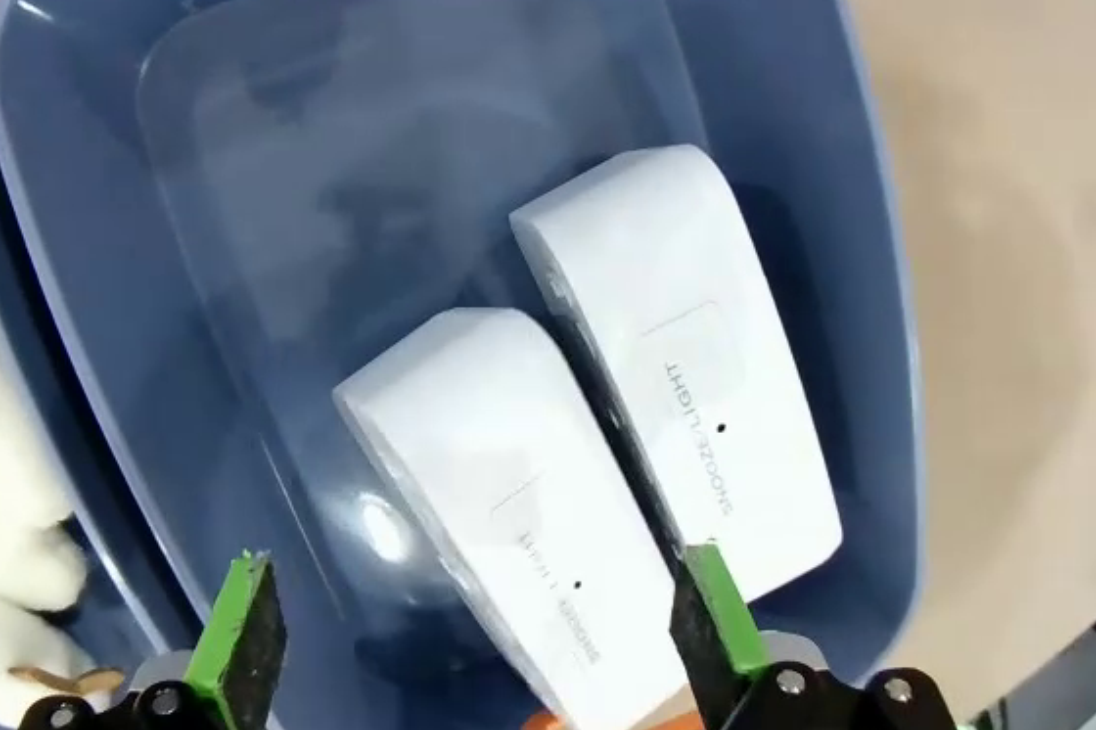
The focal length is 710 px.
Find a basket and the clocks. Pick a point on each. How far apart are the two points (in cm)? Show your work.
Basket: pixel (404, 134), depth ≈ 21.9 cm
Clocks: pixel (527, 509), depth ≈ 17.5 cm
Gap in the image plane ≈ 11.7 cm
Depth gap = 21.9 − 17.5 = 4.4 cm
Straight-line distance = √(gap in the image plane² + depth gap²) = √(11.7² + 4.4²) = 12.5 cm
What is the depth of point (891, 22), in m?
0.24
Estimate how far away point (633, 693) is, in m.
0.20
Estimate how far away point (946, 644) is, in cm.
33.8
